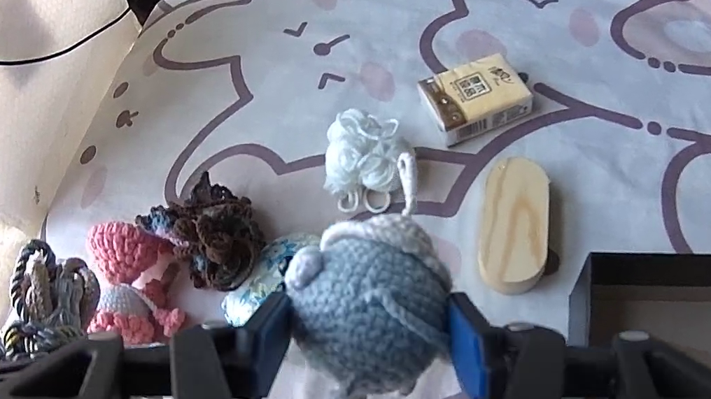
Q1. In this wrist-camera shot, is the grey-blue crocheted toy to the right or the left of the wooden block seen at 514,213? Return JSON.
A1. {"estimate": "left"}

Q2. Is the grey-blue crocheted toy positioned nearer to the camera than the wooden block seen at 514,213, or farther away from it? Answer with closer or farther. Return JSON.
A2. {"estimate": "closer"}

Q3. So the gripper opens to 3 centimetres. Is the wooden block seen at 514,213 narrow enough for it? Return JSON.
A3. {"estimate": false}

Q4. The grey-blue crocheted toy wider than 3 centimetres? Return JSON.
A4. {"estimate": true}

